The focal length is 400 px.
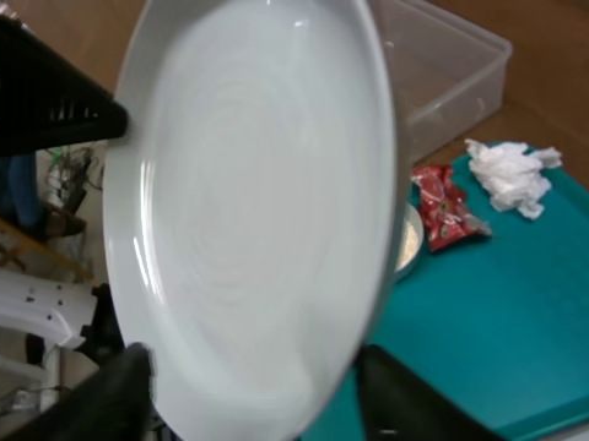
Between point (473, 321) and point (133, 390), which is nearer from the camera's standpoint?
point (133, 390)

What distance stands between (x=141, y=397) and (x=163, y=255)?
114 mm

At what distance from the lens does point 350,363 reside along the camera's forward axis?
0.098 meters

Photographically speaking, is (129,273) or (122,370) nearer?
(122,370)

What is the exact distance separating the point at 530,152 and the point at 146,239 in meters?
0.470

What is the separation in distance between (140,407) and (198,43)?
0.147 metres

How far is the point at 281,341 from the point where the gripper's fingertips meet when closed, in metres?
0.034

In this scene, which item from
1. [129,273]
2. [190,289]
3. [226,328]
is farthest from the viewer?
[129,273]

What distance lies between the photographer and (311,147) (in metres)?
0.125

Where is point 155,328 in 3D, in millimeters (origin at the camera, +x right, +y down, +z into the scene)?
(-67, 52, 186)

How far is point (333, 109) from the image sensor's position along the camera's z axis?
11.7 cm

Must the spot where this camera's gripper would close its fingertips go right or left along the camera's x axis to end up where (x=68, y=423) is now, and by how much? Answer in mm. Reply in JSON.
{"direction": "left", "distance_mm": 23}

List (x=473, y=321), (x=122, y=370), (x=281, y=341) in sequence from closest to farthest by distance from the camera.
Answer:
(x=122, y=370)
(x=281, y=341)
(x=473, y=321)

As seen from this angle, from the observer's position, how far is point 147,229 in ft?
0.668

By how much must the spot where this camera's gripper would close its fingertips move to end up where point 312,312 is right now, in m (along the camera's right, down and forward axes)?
(0.015, -0.007, 0.025)

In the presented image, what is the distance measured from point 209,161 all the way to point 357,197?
0.081 meters

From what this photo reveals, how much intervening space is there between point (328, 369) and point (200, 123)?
11.6cm

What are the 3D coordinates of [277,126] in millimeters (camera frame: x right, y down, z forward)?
(-6, -32, 136)

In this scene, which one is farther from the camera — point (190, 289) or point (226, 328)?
point (190, 289)

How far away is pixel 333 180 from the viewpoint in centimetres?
11.7

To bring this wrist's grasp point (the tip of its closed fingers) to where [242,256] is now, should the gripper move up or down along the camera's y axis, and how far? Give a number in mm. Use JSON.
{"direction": "up", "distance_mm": 21}

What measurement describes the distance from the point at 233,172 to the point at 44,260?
238.9cm

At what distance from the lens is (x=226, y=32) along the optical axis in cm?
15.7

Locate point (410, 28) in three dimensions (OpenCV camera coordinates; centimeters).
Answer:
(18.7, -31.2, 66.5)

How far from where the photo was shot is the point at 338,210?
0.115 m

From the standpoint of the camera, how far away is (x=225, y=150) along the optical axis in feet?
0.521

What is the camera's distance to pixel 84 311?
0.422 m
